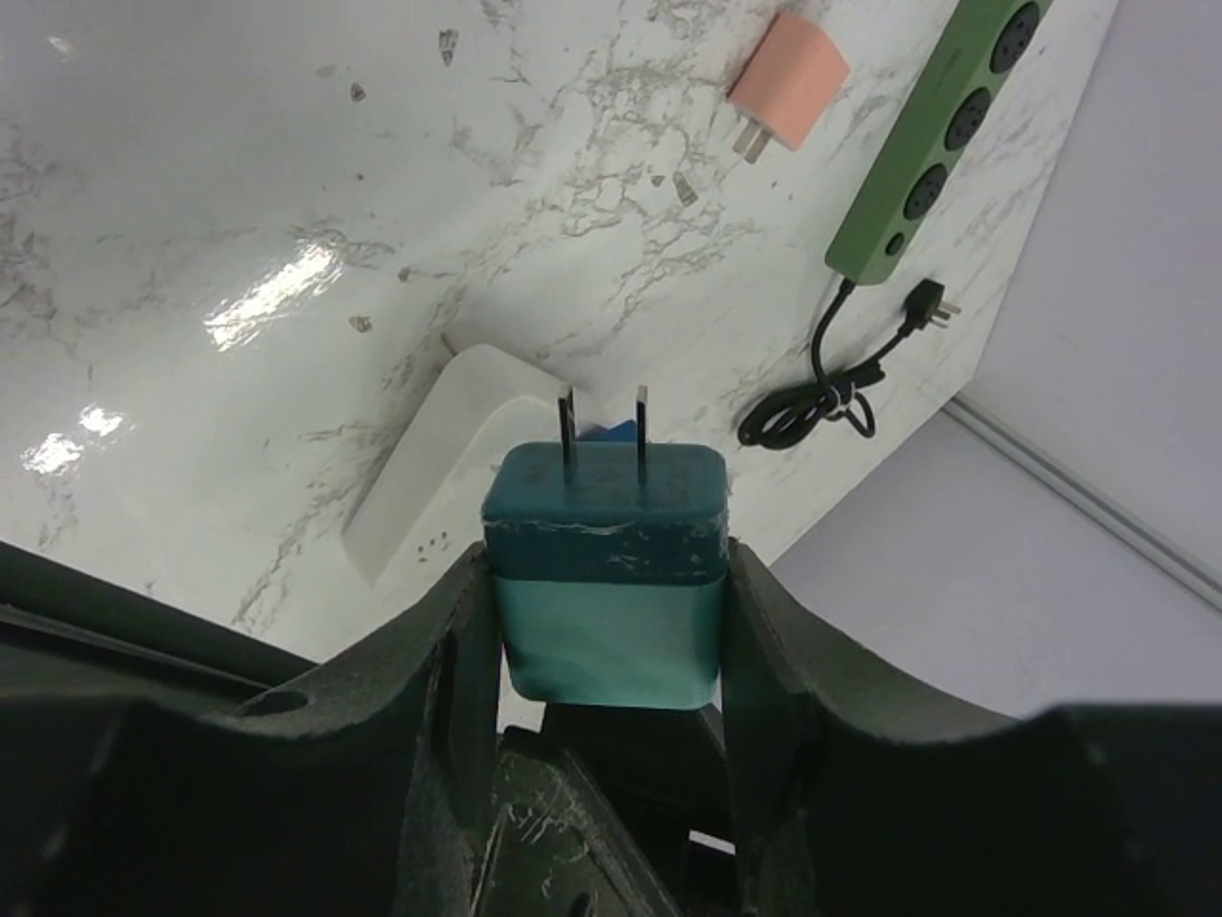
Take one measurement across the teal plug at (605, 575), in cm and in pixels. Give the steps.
True size: about 4.8 cm
Edge pixels: (605, 442), (605, 703)
Size in the image = 703 - 442 = 261 px
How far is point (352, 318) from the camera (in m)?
0.284
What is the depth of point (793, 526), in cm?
87.1
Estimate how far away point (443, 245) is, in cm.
29.0
